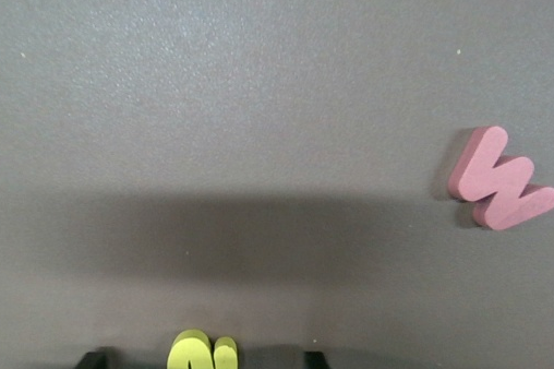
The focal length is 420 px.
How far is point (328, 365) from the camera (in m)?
0.15
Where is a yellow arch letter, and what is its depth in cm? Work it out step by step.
Location: (190, 360)
Edges: (168, 356), (237, 366)
Span in pixels = √((237 - 168)² + (366 - 356)²) = 70 px
True span ≈ 2.4 cm
Distance = focal length · true span / span in pixels = 420 · 2.4 / 70 = 14.4 cm
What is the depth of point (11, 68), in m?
0.14
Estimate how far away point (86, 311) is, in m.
0.15
